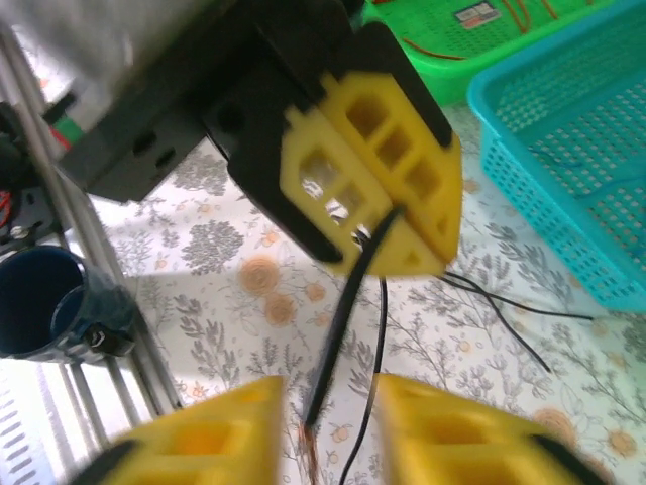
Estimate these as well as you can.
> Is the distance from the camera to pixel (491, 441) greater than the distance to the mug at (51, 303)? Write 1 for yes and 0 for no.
0
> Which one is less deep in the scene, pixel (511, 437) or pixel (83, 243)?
pixel (511, 437)
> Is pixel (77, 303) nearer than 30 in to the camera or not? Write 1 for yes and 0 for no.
1
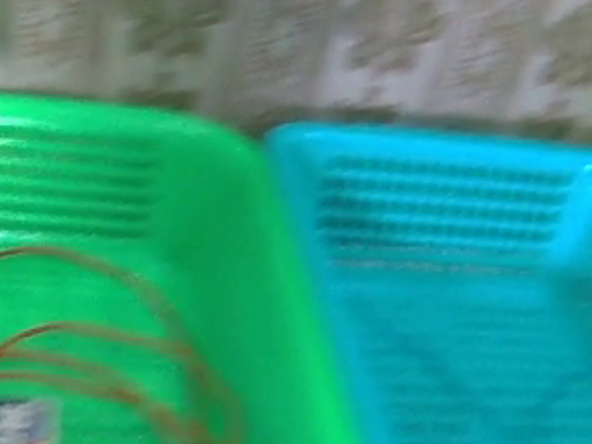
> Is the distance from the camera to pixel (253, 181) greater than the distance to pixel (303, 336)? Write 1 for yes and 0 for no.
1
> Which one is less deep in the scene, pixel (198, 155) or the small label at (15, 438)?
small label at (15, 438)
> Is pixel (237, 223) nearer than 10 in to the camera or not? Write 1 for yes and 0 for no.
0
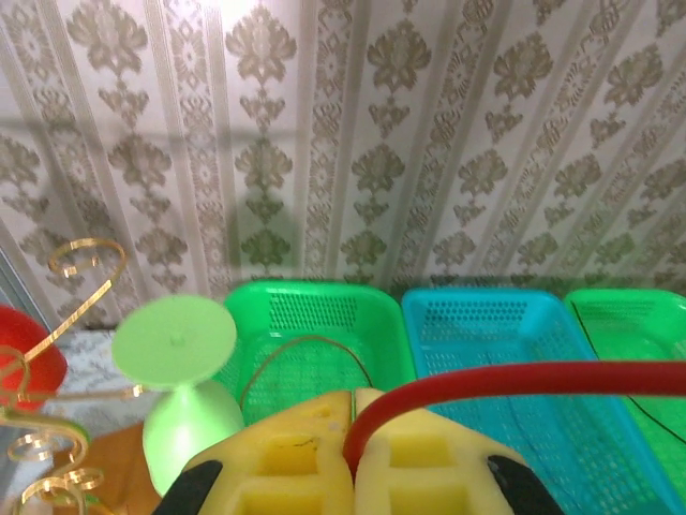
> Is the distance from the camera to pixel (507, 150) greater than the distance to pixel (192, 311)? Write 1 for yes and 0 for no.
1
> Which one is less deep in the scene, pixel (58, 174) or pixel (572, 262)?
pixel (58, 174)
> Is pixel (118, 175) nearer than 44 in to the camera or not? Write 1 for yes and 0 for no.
1
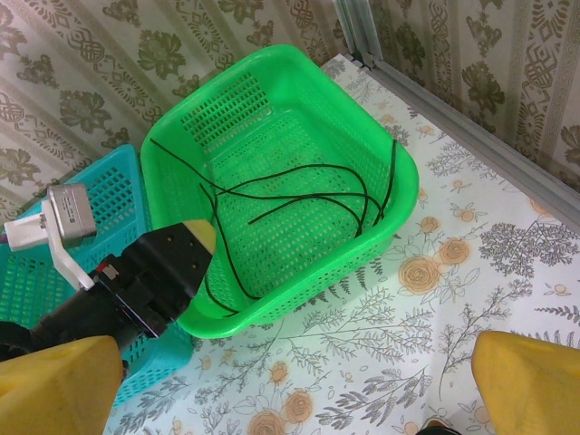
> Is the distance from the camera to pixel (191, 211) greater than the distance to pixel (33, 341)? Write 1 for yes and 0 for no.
1
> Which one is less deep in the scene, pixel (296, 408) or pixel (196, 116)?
pixel (296, 408)
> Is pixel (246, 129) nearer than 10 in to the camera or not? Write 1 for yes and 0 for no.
0
